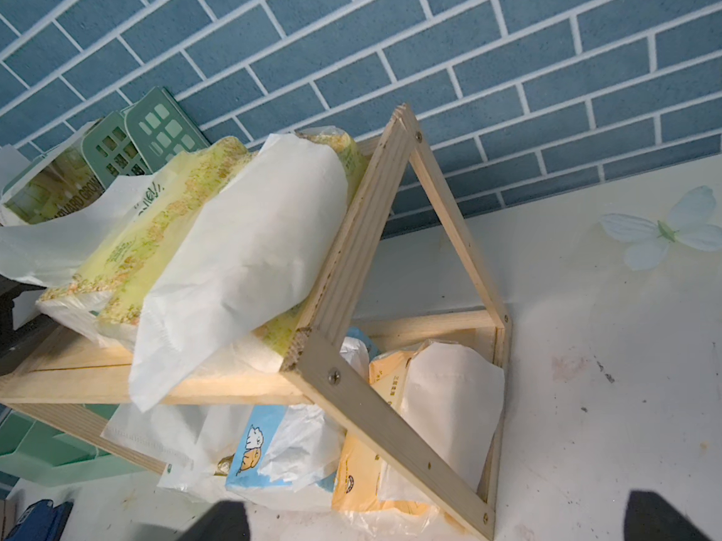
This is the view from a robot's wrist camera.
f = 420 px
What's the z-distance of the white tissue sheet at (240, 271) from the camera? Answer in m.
It's about 0.16 m away.
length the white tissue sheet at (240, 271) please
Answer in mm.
Somewhere around 128 mm.
